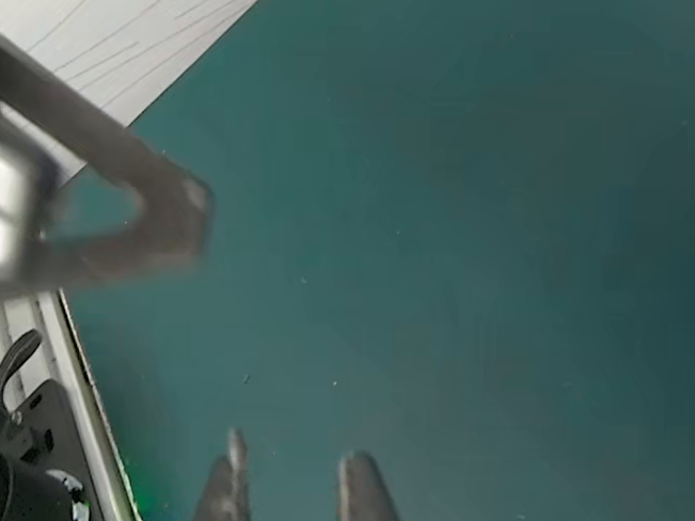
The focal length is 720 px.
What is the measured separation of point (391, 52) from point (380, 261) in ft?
0.54

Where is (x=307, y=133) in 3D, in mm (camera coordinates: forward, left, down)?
(521, 28, -89)

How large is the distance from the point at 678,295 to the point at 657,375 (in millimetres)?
37

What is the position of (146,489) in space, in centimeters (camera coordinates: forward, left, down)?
(44.7, 11.7, 11.8)

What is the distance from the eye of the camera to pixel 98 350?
51.7cm

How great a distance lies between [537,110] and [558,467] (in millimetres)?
190

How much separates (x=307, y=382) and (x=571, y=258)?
157 mm

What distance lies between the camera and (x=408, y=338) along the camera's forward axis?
41.2 cm

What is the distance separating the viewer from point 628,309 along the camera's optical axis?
14.46 inches

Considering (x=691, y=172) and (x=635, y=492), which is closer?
(x=635, y=492)

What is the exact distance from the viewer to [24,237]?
8.7 cm

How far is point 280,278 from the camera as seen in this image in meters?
0.47

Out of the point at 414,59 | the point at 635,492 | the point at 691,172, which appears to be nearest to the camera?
the point at 635,492

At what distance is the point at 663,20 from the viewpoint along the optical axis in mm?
429

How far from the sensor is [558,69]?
17.60 inches

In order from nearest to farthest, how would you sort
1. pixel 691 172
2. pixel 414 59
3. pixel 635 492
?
pixel 635 492
pixel 691 172
pixel 414 59

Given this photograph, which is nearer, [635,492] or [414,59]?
[635,492]

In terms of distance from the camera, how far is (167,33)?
648 millimetres

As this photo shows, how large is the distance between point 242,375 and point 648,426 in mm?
219

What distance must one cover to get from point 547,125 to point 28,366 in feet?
1.30

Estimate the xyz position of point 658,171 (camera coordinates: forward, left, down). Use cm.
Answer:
(38.9, -16.2, -4.7)

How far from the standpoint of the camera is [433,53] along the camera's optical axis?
502mm
